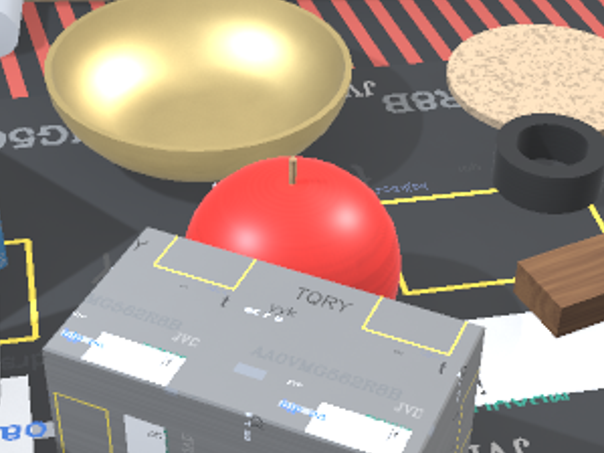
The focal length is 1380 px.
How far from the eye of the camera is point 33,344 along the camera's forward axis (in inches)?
20.62

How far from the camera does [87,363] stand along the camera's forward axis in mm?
414

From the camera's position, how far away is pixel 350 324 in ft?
1.405

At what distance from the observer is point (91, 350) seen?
41.8 cm

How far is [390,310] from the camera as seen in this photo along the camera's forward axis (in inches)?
17.07

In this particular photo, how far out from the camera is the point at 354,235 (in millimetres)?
475
